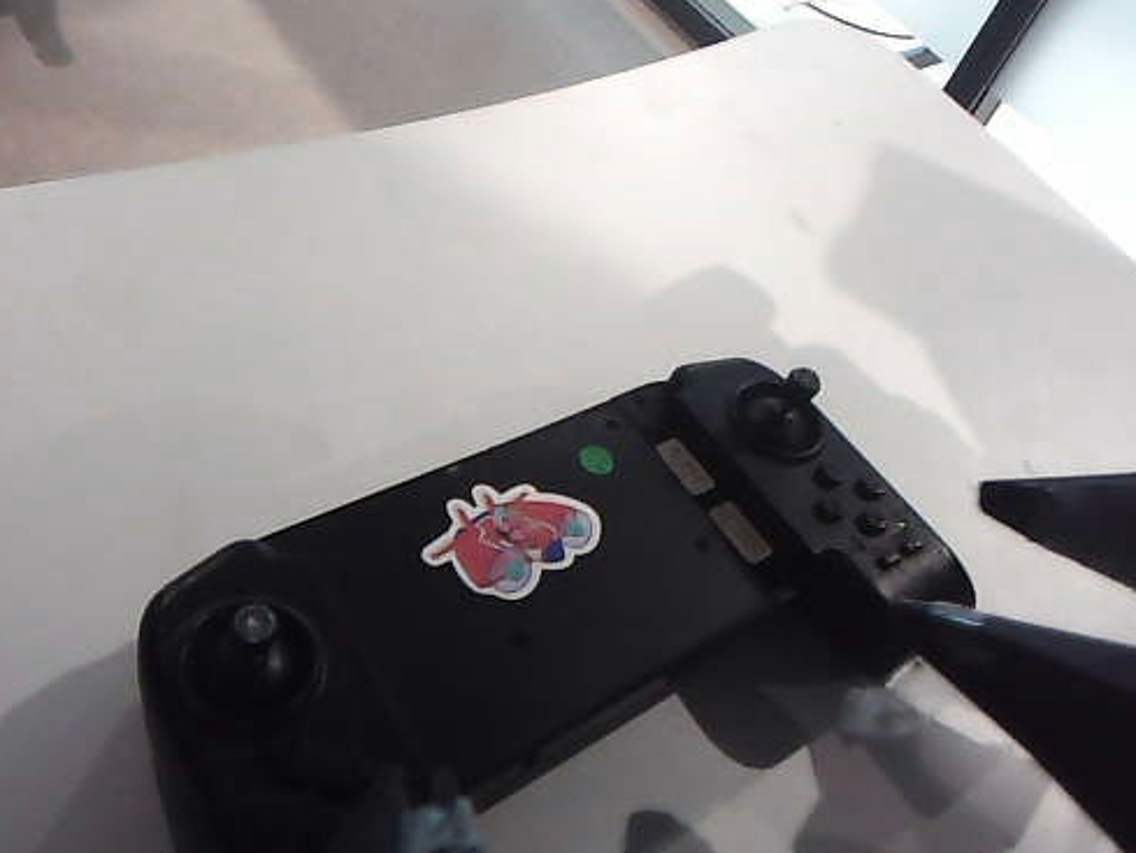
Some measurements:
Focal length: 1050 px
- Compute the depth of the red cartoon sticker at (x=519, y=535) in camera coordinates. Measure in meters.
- 0.294m
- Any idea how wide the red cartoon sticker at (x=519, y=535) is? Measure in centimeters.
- 3.7cm
